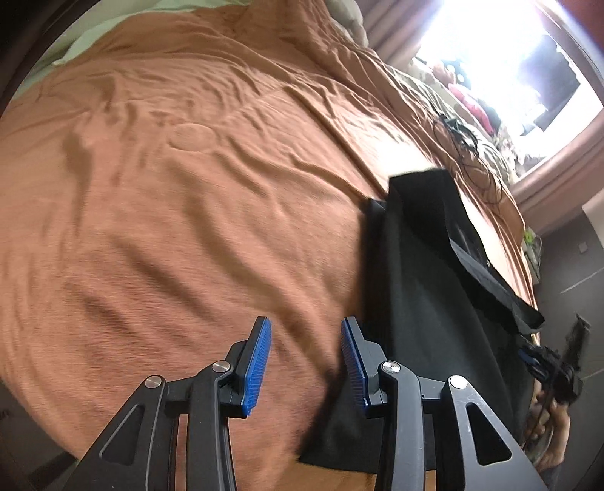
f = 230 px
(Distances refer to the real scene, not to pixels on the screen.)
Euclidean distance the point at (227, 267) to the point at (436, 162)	61.5 cm.
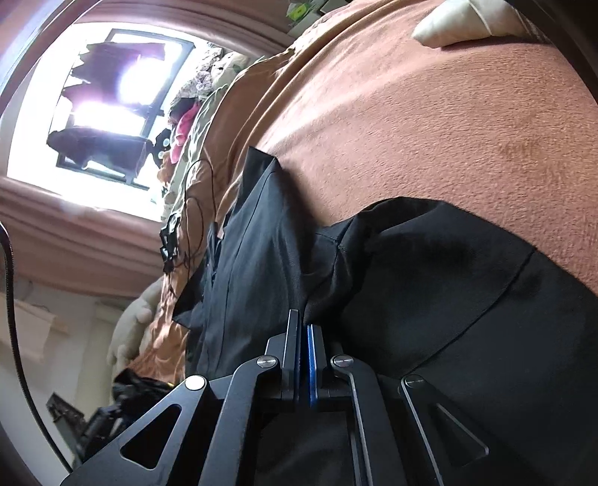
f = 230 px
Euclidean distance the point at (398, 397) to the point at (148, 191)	243.3 cm.
